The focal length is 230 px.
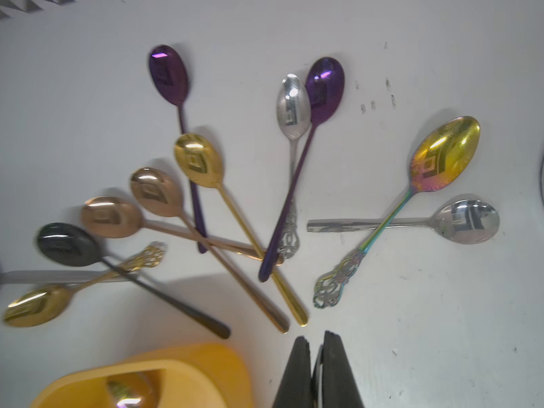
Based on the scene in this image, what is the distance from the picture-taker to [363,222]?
0.705 ft

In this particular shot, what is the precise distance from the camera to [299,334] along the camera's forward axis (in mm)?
212

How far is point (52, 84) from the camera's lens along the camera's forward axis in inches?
13.02

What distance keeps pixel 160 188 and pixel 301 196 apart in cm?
14.5

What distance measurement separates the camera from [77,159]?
0.302m

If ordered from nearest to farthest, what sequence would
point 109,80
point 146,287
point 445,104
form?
point 445,104, point 146,287, point 109,80

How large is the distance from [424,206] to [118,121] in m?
0.352

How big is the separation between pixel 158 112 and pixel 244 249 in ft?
0.603

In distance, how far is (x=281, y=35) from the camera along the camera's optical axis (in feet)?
0.889

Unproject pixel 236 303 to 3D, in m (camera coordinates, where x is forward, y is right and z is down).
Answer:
(0.230, -0.034, 0.093)

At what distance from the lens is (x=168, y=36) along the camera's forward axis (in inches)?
12.00

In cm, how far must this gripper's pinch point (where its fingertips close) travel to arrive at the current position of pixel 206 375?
12.0

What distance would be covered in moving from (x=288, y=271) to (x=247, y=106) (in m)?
0.175

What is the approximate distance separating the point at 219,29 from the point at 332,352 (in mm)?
334

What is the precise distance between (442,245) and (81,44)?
47.8 centimetres

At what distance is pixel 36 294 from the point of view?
0.271m

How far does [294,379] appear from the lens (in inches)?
2.58

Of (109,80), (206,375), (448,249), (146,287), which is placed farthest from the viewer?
(109,80)

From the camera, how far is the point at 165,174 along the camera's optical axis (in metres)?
0.258

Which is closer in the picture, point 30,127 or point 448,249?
point 448,249

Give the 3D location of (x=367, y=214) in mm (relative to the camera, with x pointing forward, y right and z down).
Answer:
(216, 95, 10)

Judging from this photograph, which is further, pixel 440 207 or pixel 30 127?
pixel 30 127

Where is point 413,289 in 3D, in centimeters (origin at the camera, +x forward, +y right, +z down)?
(19.5, 13.2, 7.4)

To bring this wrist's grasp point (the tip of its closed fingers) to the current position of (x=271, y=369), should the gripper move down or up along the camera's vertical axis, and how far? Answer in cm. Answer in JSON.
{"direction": "down", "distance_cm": 9.2}

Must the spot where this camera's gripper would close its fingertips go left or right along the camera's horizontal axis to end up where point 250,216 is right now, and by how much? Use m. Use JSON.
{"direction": "left", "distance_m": 0.037}

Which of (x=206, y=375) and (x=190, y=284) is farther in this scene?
(x=190, y=284)

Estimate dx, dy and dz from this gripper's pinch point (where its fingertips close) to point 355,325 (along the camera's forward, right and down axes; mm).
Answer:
(111, 62, 51)
